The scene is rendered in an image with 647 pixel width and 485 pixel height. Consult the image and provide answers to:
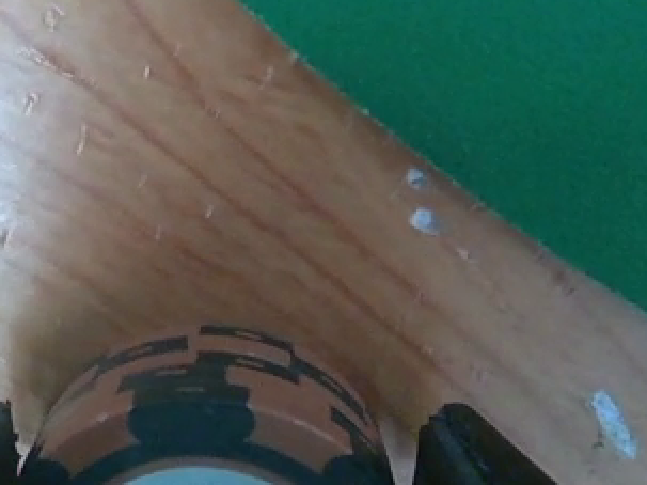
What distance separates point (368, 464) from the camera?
0.273 feet

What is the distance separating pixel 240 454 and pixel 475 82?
0.143 feet

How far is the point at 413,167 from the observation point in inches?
3.64

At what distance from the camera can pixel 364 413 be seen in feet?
0.316

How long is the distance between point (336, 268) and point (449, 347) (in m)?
0.017

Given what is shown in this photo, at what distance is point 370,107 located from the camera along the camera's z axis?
8.7cm

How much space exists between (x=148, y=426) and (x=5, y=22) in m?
0.044

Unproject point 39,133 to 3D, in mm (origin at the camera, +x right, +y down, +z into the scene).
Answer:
(-31, -12, 88)

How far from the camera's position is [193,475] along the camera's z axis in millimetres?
80

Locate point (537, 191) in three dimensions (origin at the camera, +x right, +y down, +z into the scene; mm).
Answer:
(22, -6, 92)

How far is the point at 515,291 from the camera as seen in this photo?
9.9 centimetres

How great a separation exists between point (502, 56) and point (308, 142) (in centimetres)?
2.2

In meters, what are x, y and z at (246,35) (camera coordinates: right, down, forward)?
(-0.008, -0.022, 0.086)

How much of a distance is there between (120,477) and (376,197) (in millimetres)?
39

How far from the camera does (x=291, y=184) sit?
0.303 ft

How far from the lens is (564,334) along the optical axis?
102mm

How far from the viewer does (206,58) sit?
86mm
